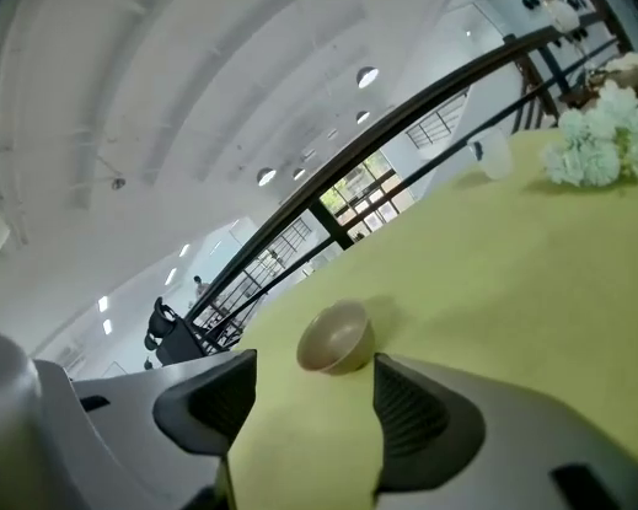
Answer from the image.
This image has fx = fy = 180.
Operator: From the camera's point of view, which is nearer: the spot at pixel (x=198, y=200) or the bowl at (x=336, y=338)? Tell me briefly.
Robot: the bowl at (x=336, y=338)
Operator: How far does the spot at pixel (x=279, y=320) lie from the point of view of this shot in m? Tell me briefly.
Robot: Maybe 0.52 metres.
Operator: The spot at pixel (x=285, y=121) — depth in m? Tell me briefly.
Robot: The camera is 4.15 metres from the spot at pixel (x=285, y=121).
Operator: dist the spot at pixel (x=198, y=200) to the bowl at (x=336, y=338) in m? Tell me briefly.
Robot: Estimated: 4.79 metres.
Operator: Say whether the spot at pixel (x=347, y=127) is located less than 13 metres from the camera that shot this.
Robot: yes
